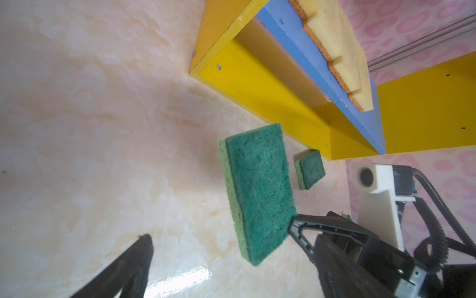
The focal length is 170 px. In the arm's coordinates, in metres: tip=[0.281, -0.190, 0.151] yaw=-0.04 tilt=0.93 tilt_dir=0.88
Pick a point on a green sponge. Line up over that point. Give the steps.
Green sponge: pixel (253, 159)
Where the gripper would land: (154, 216)
Error right in the image ~ 0.047 m
Error up in the image ~ 0.054 m
Image right, in the arm's axes = (cos(yaw), sin(yaw)) = (cos(-0.04), sin(-0.04)) = (0.999, -0.040)
Image up, in the arm's axes = (-sin(yaw), cos(yaw)) = (0.040, 0.999)
Move = error right * image right + error up * image up = 0.047 * (0.999, -0.040) + 0.054 * (0.040, 0.999) = (0.049, 0.052) m
Target = tip + move = (0.281, -0.190) + (0.049, 0.052) = (0.330, -0.138) m
Distance to move = sqrt(0.049**2 + 0.052**2) = 0.071 m
Lined up to begin with (within 0.02 m)? 0.071 >= 0.02, so no
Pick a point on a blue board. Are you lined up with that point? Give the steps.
Blue board: pixel (278, 17)
Where the gripper would land: (154, 216)
Error right in the image ~ 0.063 m
Error up in the image ~ 0.195 m
Image right, in the arm's axes = (cos(yaw), sin(yaw)) = (cos(-0.04), sin(-0.04)) = (0.999, -0.040)
Image up, in the arm's axes = (-sin(yaw), cos(yaw)) = (0.040, 0.999)
Move = error right * image right + error up * image up = 0.063 * (0.999, -0.040) + 0.195 * (0.040, 0.999) = (0.071, 0.192) m
Target = tip + move = (0.281, -0.190) + (0.071, 0.192) = (0.352, 0.002) m
Distance to move = sqrt(0.071**2 + 0.192**2) = 0.205 m
Lined up (within 0.02 m)? 0.205 >= 0.02, so no
